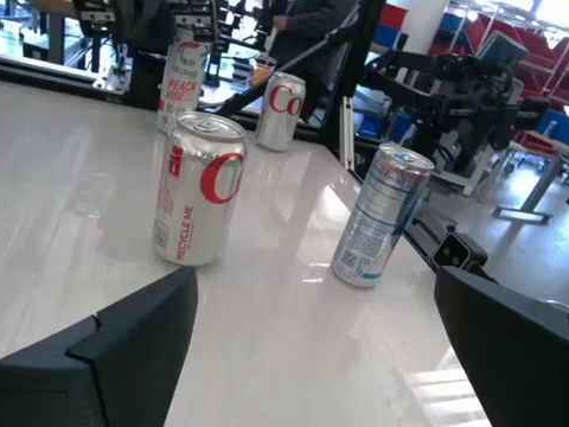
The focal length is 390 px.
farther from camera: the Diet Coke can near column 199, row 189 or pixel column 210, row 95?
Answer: pixel column 210, row 95
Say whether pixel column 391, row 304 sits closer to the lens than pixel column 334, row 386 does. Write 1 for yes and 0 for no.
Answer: 0
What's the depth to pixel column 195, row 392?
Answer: ~0.244 metres
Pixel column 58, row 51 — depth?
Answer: ~1.834 metres
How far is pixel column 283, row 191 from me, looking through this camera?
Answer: ~0.563 metres
